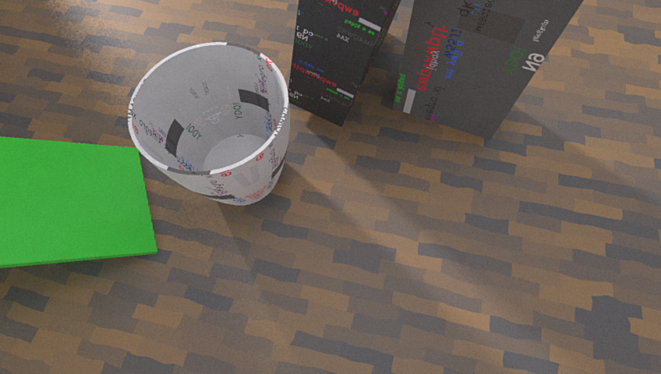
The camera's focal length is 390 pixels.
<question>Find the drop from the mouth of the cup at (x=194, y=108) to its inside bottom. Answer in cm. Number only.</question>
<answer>8</answer>
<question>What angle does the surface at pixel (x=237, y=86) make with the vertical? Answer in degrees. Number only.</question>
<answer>10</answer>
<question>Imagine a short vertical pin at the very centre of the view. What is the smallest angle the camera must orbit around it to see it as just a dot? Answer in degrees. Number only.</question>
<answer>24</answer>
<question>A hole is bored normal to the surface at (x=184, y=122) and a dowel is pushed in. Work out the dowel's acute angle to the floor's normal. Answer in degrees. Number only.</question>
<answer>78</answer>
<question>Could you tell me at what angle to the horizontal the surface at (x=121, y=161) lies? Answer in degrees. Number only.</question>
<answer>41</answer>
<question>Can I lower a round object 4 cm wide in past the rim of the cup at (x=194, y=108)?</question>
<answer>Yes</answer>
